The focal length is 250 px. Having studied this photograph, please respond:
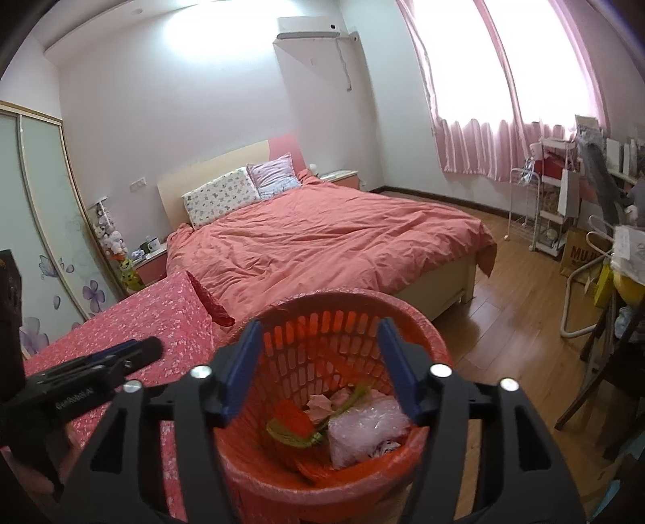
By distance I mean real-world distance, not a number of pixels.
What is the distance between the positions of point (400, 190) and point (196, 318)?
3.01m

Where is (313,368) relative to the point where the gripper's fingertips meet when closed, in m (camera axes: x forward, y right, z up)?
(0.274, -0.016, -0.143)

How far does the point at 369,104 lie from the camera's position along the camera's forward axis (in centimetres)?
266.9

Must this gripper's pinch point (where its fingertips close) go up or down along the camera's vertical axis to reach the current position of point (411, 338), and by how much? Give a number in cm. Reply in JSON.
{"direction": "down", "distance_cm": 5.0}

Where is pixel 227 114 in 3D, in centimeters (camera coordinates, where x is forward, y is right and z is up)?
(204.6, -94.3, 150.9)

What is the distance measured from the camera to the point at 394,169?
288.7 centimetres

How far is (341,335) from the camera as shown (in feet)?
1.22

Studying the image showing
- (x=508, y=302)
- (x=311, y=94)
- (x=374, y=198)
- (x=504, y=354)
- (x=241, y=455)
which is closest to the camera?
(x=241, y=455)

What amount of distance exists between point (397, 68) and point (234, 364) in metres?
3.04

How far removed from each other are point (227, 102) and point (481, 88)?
2402 millimetres

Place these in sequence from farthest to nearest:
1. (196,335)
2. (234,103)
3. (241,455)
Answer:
(234,103)
(196,335)
(241,455)

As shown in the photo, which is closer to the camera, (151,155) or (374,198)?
(374,198)

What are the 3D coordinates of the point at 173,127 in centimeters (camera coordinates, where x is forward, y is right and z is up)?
(183.6, -145.1, 133.7)

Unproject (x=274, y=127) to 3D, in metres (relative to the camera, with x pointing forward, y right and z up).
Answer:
(2.317, -0.499, 1.449)

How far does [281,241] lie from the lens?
4.121 feet

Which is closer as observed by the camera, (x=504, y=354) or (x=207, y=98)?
(x=504, y=354)

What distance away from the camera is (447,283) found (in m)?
1.03

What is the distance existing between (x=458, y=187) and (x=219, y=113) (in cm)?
254.7

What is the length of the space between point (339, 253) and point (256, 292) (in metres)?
0.34

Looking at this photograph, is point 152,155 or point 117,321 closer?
point 117,321

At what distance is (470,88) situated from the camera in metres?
1.46

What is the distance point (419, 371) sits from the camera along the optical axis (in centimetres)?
7.6

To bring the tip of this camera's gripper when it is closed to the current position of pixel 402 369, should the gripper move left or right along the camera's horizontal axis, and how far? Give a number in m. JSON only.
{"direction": "right", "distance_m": 0.029}

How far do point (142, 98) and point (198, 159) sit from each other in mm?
977

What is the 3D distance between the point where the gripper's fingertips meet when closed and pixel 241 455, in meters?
0.20

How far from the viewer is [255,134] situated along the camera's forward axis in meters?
2.25

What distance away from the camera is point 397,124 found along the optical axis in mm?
2479
